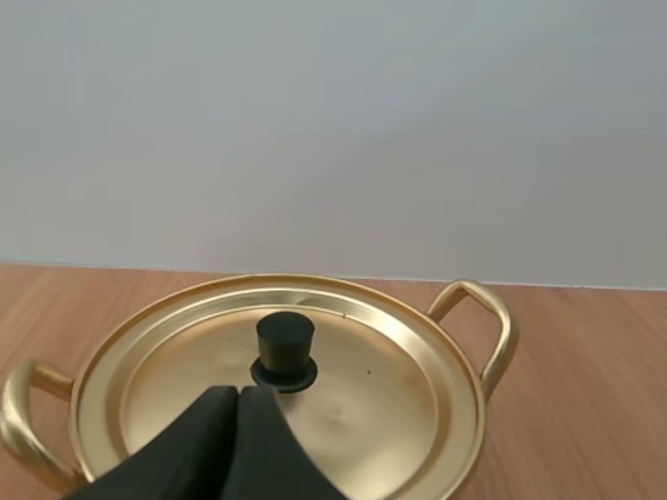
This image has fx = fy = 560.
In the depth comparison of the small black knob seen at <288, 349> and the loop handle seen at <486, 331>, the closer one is the small black knob.
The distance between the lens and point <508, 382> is 34.8 cm.
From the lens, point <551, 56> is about 37.1 cm away.
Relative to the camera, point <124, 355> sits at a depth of 24.5 cm.
